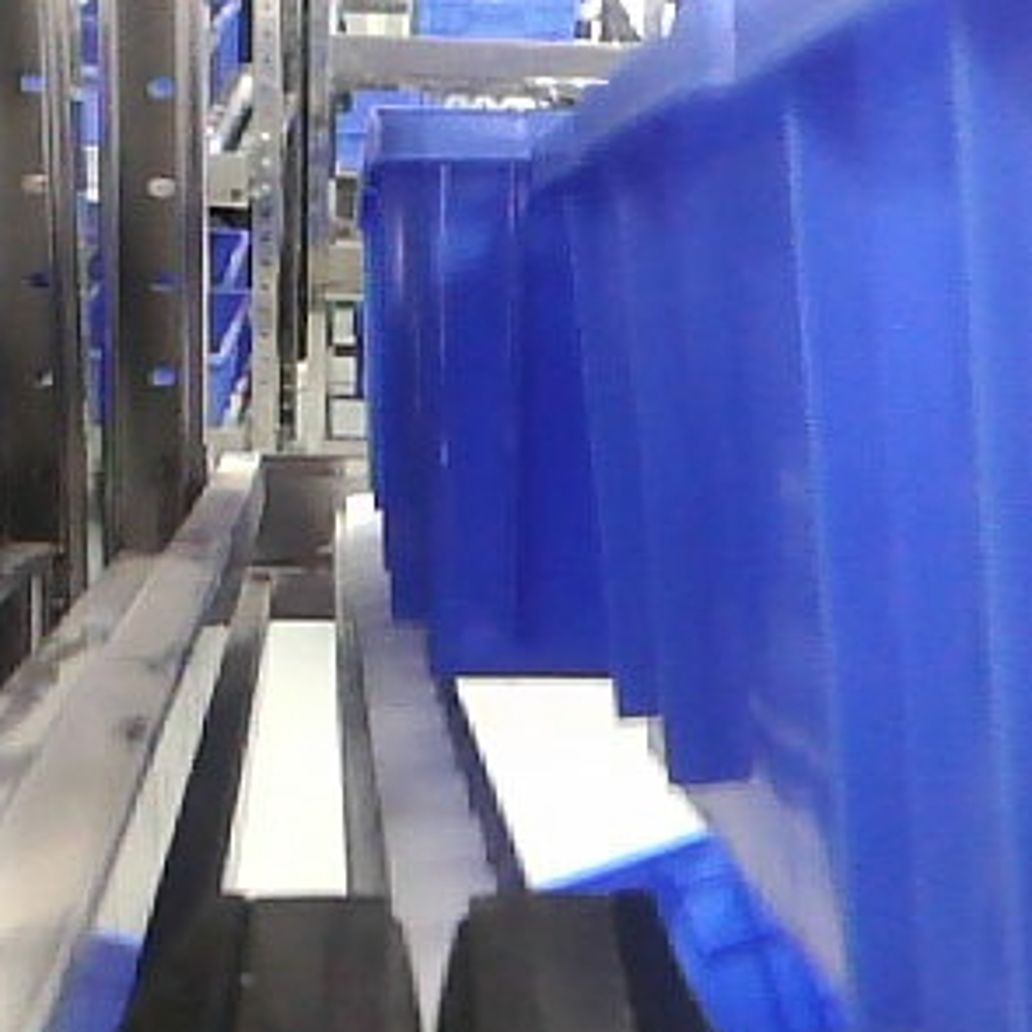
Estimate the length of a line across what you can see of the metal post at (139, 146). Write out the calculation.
True size ≈ 5.0 cm
Endpoints: (105, 147), (203, 146)
Apparent size = sqrt((203 - 105)^2 + (147 - 146)^2) = 98 px
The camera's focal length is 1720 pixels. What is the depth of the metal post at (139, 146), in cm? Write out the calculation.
Depth = focal length * true size / apparent size = 1720 * 5.0 / 98 = 87.8 cm
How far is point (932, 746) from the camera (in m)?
0.242
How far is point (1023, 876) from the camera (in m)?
0.215
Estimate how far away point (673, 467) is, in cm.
37.9
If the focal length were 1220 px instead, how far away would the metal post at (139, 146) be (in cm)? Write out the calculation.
Depth = focal length * true size / apparent size = 1220 * 5.0 / 98 = 62.2 cm
